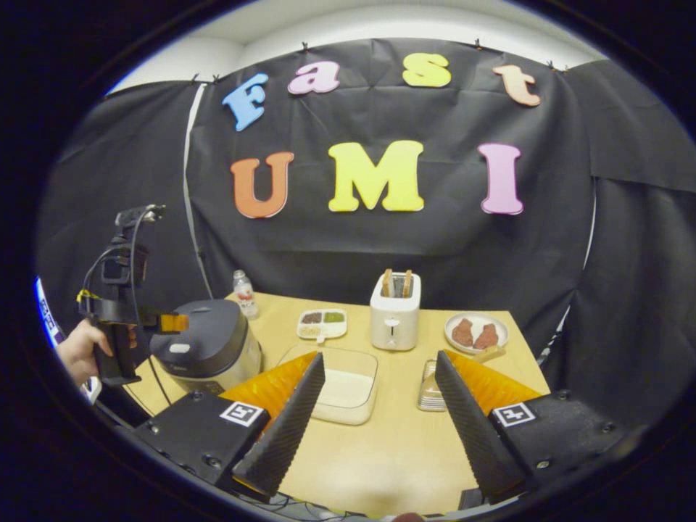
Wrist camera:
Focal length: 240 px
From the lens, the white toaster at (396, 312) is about 56 centimetres away.
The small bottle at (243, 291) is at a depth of 74 centimetres.
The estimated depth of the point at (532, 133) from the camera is 58 centimetres.
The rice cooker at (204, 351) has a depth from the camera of 34 centimetres.
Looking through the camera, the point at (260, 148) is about 87 centimetres away.
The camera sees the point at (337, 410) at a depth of 39 centimetres.
